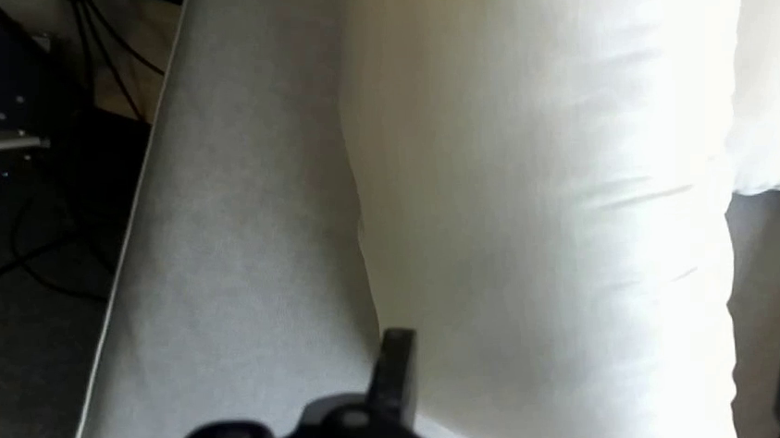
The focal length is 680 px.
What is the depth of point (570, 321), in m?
0.36
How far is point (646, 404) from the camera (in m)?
0.37
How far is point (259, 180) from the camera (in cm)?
52.6
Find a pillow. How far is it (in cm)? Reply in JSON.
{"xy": [538, 71], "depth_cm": 31.5}
